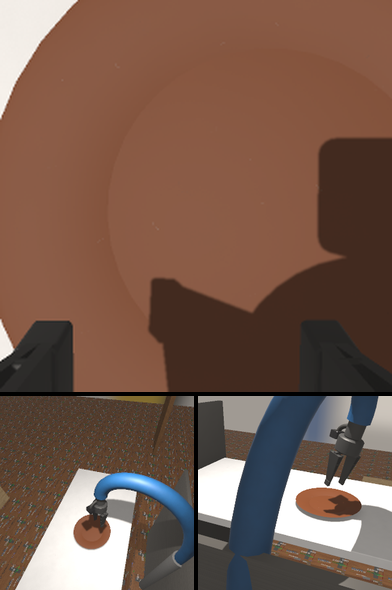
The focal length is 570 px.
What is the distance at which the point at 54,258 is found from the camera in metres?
0.230

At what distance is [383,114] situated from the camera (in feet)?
0.731

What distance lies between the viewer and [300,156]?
0.226 meters

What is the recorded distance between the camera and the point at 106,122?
0.763ft

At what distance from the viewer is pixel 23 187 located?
0.755ft

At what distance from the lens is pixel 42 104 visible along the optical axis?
0.755 feet
